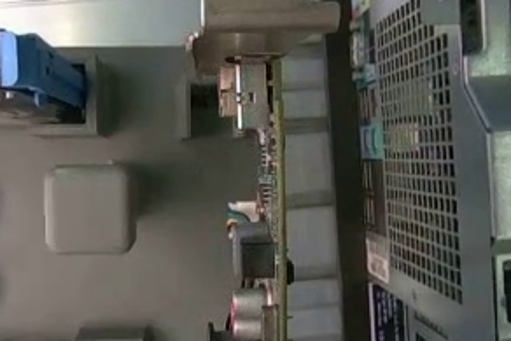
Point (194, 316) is 0.0 cm above the work surface.
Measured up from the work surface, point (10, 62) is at 16.0 cm.
